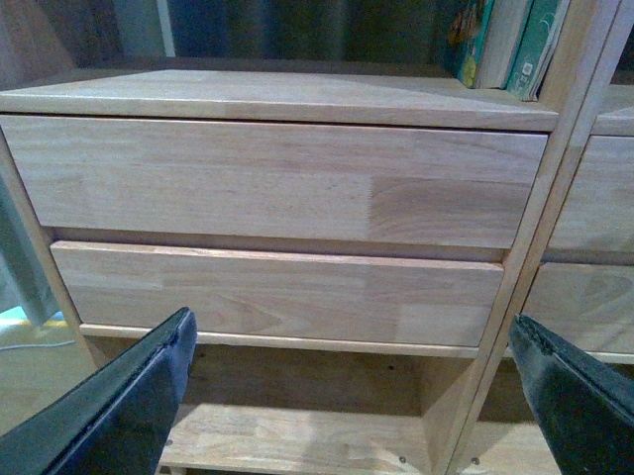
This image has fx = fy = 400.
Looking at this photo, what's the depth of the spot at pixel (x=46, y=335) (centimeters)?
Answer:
103.1 centimeters
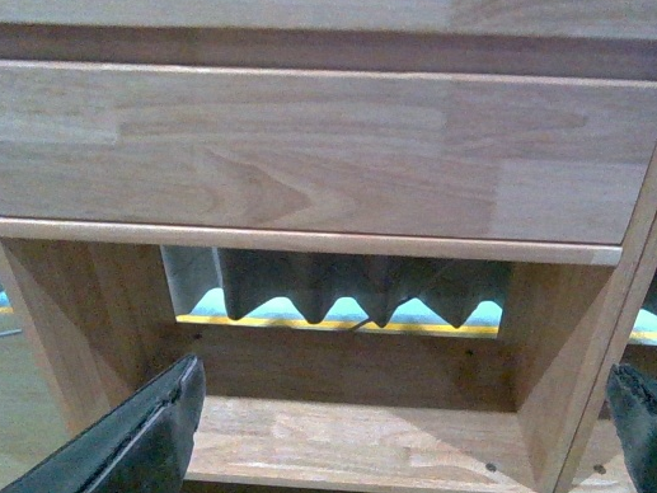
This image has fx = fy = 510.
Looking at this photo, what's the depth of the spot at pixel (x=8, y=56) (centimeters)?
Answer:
41.0 centimeters
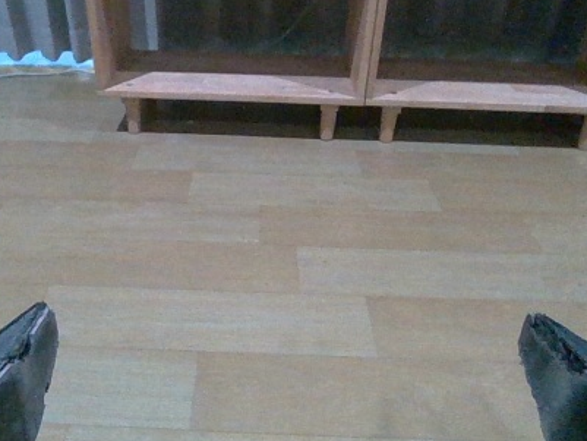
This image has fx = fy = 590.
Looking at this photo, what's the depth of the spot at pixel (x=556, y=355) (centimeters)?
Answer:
9.6 centimeters
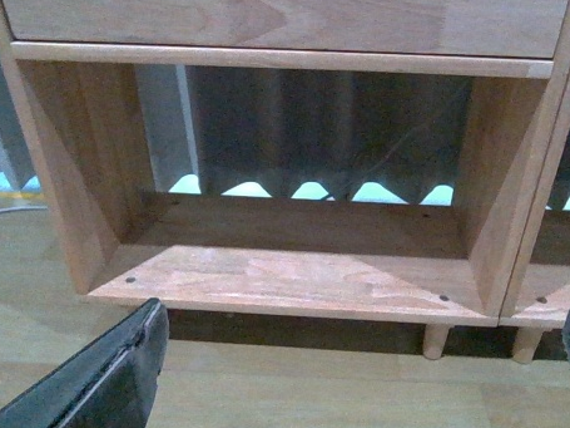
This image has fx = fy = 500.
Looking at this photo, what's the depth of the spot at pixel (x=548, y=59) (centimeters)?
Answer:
46.6 centimeters
